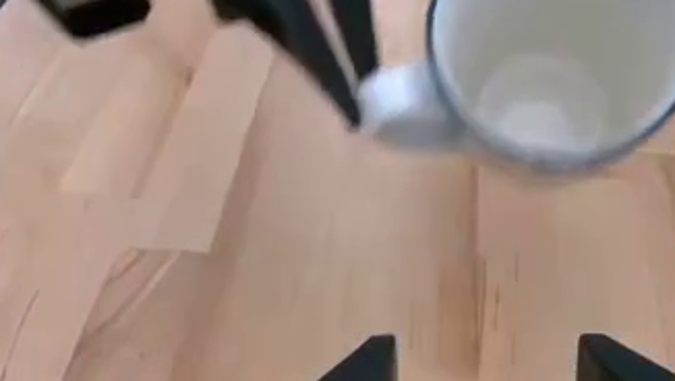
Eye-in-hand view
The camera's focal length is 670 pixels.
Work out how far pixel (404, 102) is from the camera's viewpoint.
~22.8 centimetres
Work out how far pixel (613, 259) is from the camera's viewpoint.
~34.5 centimetres
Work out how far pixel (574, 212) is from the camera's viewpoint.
~36.9 centimetres
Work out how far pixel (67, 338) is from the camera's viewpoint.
~32.5 centimetres
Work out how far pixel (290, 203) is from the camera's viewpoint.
~37.9 centimetres
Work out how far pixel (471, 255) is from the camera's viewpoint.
~35.0 centimetres
